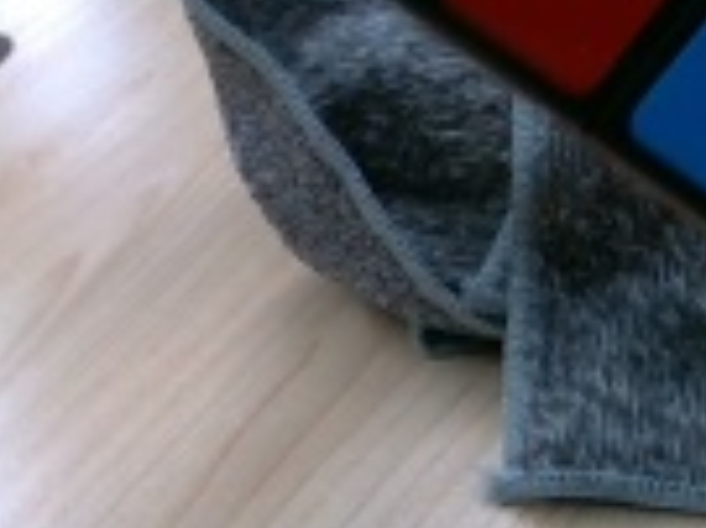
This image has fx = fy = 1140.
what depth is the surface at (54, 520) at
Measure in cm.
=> Roughly 25.7 cm from the viewpoint.
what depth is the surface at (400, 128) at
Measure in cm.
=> Roughly 27.4 cm from the viewpoint.
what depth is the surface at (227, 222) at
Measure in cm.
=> Roughly 33.8 cm from the viewpoint.
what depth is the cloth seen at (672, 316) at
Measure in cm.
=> Roughly 23.3 cm from the viewpoint.
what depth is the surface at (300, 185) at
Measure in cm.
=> Roughly 25.9 cm from the viewpoint.
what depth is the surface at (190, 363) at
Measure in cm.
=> Roughly 29.1 cm from the viewpoint.
